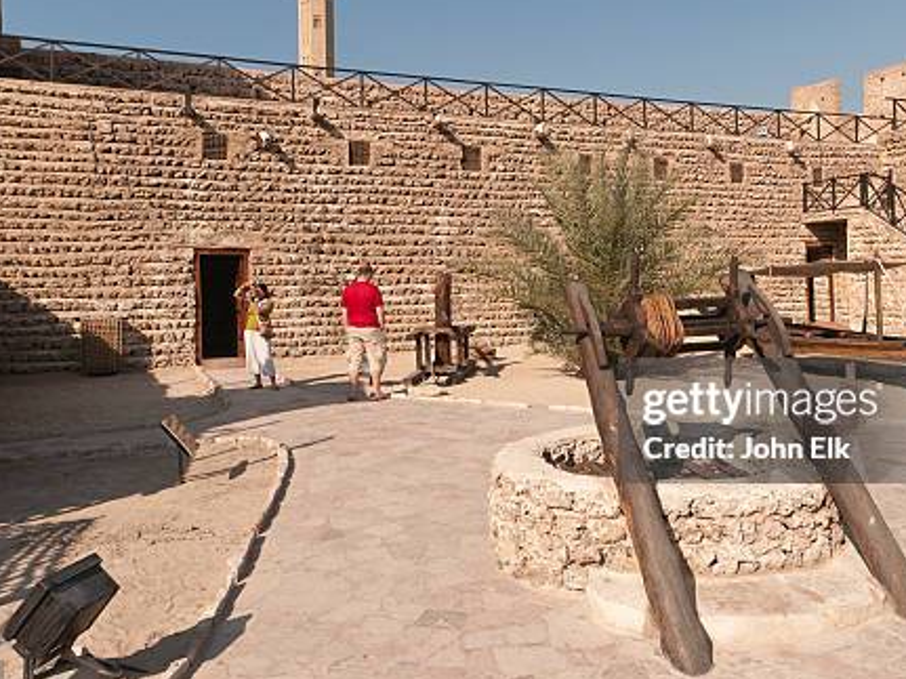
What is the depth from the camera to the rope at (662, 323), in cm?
390.0
